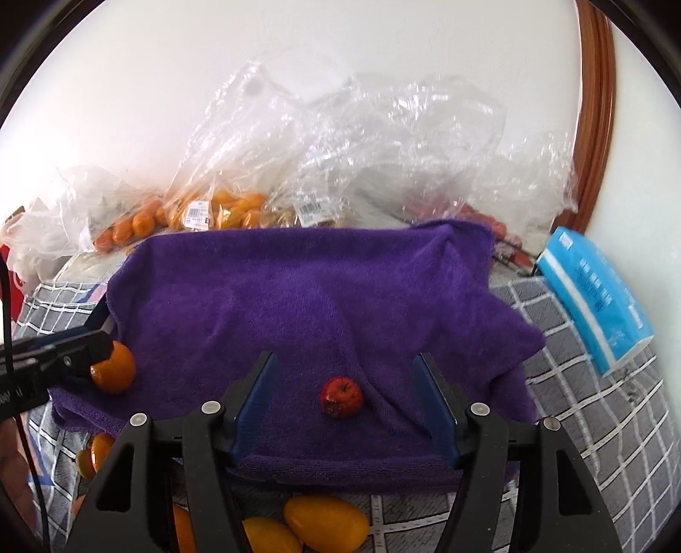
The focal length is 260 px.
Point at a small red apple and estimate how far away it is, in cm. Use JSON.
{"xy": [341, 398], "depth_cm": 13.3}
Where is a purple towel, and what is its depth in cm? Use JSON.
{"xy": [353, 304], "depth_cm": 21.1}
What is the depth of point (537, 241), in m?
0.315
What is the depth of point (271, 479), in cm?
9.3
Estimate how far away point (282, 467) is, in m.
0.092
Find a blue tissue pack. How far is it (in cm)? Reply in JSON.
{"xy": [568, 260], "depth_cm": 19.4}
